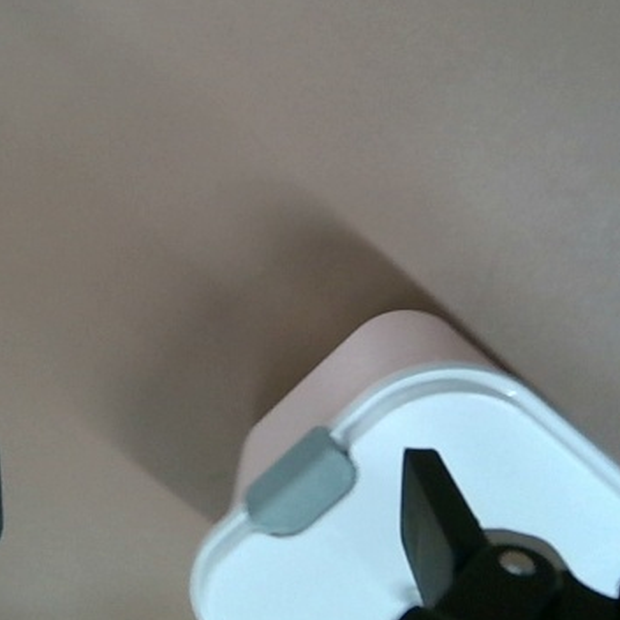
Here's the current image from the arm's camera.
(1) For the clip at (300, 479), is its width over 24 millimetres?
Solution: yes
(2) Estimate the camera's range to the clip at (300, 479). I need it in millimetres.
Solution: 358
